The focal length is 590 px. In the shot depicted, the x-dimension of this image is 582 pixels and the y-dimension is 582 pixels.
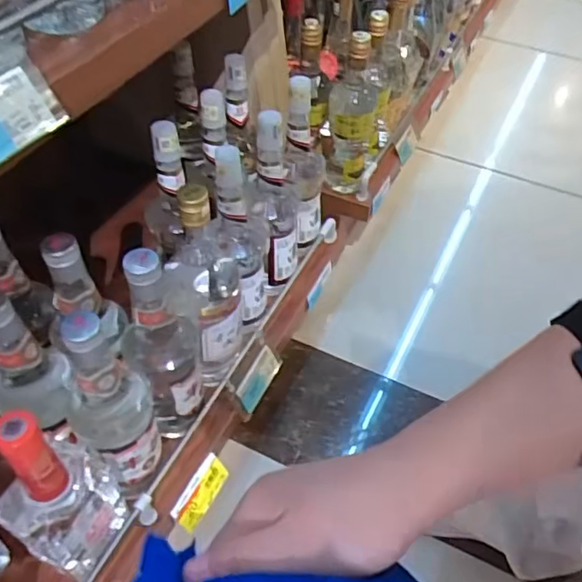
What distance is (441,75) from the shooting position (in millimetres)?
1264

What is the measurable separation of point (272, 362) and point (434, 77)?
760mm

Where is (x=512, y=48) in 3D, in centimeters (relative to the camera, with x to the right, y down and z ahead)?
(67.3, -73.6, 179.8)

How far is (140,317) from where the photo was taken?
1.800 feet

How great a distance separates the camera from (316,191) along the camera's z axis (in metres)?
0.830

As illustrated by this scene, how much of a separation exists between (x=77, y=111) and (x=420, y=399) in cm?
65.2

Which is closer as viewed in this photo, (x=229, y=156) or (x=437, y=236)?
(x=229, y=156)

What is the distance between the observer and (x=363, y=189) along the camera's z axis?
3.310 ft

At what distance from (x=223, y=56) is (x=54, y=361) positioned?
1.496 feet

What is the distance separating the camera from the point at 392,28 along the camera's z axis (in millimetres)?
968

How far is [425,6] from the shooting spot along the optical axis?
1.082 metres

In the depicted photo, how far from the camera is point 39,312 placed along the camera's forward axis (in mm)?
605

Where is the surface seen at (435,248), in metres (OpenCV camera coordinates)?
(0.299, -0.088, 1.221)

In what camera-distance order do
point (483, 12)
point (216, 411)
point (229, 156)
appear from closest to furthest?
1. point (229, 156)
2. point (216, 411)
3. point (483, 12)

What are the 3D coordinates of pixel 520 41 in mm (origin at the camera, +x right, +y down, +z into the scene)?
(734, -798, 1889)

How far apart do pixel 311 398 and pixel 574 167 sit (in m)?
0.828

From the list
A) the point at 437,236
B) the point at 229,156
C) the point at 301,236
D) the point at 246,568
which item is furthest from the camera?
the point at 437,236

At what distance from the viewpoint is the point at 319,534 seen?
0.259m

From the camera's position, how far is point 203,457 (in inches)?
27.53

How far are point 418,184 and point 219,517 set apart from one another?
804 mm

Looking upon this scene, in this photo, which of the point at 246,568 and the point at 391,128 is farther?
the point at 391,128

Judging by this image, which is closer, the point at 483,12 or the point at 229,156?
the point at 229,156

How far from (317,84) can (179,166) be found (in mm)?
332
